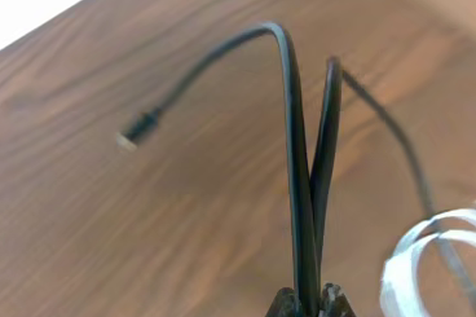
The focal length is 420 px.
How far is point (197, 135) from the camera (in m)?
0.395
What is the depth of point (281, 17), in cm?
45.2
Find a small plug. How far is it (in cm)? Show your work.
Pixel: (131, 137)
Endpoints: (121, 146), (153, 114)
Size in pixels = √((153 - 121)² + (146 - 114)²) = 45 px
True size ≈ 4.3 cm
Distance from the camera = focal length · true size / size in pixels = 420 · 4.3 / 45 = 40.1 cm
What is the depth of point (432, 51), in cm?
42.7
